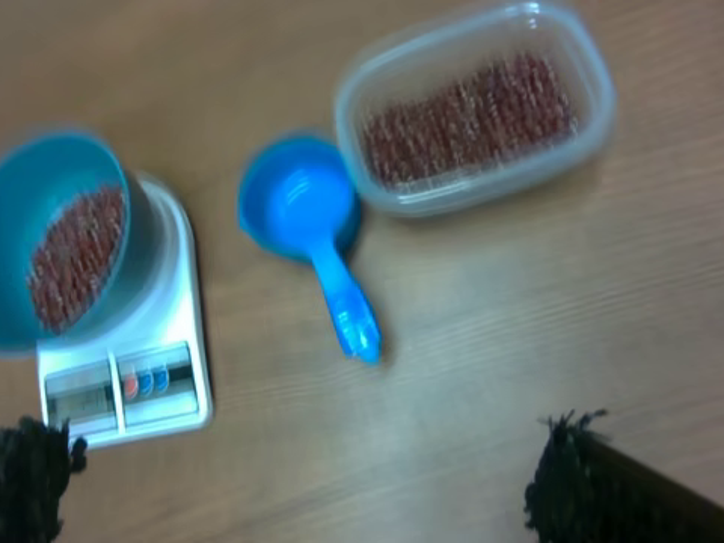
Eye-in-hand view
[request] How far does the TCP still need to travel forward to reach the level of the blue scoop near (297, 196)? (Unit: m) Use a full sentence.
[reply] The forward offset of the blue scoop near (297, 196) from the gripper's fingertips along the gripper's axis is 0.315 metres.
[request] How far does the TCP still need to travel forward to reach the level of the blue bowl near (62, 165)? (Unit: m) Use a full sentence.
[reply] The forward offset of the blue bowl near (62, 165) from the gripper's fingertips along the gripper's axis is 0.322 metres.
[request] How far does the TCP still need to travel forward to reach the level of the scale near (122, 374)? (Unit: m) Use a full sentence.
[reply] The forward offset of the scale near (122, 374) from the gripper's fingertips along the gripper's axis is 0.245 metres.
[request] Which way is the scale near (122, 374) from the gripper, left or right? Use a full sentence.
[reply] The scale near (122, 374) is positioned to the gripper's left.
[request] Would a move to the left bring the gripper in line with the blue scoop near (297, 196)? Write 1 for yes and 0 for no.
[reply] 1
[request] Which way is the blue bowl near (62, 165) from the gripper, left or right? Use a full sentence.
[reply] The blue bowl near (62, 165) lies to the gripper's left.
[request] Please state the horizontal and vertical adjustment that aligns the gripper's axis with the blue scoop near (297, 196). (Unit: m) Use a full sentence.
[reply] To center the blue scoop near (297, 196) on the tool axis, the gripper moves 0.011 metres left and 0.040 metres down.
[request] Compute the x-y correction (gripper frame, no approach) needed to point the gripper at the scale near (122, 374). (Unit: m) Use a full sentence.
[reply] The in-plane displacement from the gripper axis to the scale near (122, 374) amounts to 0.149 metres left and 0.166 metres down.
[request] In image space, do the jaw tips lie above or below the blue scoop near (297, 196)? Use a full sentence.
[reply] In the frame, the jaw tips are below the blue scoop near (297, 196).
